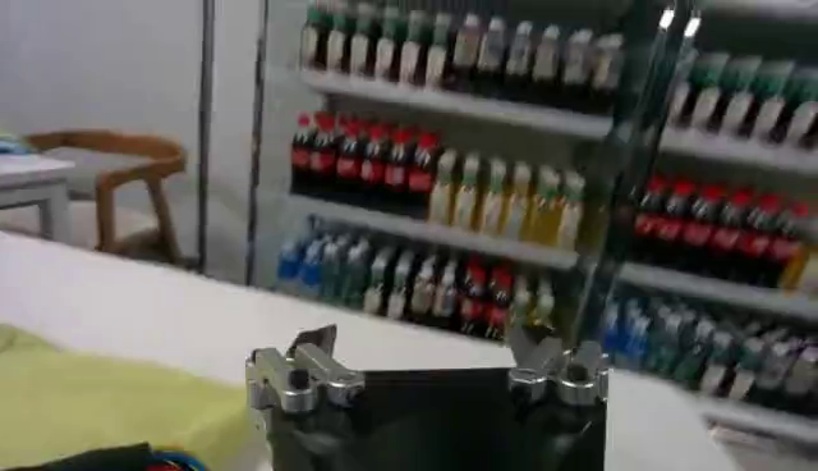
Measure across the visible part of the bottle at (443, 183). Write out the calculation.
True span ≈ 20.8 cm
Opposite edges: (439, 222), (447, 150)
Apparent span = √((447 - 439)² + (222 - 150)²) = 72 px
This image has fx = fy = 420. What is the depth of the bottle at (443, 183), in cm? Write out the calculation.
Distance from the camera = focal length × true span / apparent span = 420 × 20.8 / 72 = 121.3 cm
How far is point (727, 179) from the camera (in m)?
1.337
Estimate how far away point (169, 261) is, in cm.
159.4
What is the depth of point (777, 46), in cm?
117.4
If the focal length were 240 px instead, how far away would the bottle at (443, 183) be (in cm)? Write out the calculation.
Distance from the camera = focal length × true span / apparent span = 240 × 20.8 / 72 = 69.3 cm
